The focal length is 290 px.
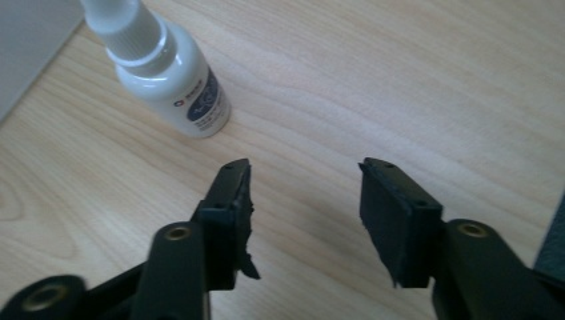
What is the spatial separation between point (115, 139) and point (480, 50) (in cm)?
19.5

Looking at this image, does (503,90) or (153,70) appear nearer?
(153,70)

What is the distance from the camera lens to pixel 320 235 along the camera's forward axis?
0.440ft

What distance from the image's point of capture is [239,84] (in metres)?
0.153

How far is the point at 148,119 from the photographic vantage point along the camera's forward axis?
0.152 meters

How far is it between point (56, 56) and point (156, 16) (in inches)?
4.58

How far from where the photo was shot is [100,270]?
0.136m

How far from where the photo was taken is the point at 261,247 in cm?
13.5

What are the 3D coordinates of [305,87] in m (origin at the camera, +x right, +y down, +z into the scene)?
(0.012, -0.038, 0.150)

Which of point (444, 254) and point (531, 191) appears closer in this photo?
point (444, 254)

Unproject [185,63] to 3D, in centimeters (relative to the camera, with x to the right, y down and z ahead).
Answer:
(-3.3, -3.4, 10.1)

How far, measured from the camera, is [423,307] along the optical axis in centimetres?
12.5

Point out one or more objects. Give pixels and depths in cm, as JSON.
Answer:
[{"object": "small white bottle", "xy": [169, 76], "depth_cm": 9.9}]

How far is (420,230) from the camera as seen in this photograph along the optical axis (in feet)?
0.227

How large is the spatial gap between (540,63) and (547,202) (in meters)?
0.070

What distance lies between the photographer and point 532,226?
129mm

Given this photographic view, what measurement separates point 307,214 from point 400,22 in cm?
11.4

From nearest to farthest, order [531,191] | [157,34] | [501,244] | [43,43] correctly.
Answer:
1. [501,244]
2. [157,34]
3. [531,191]
4. [43,43]
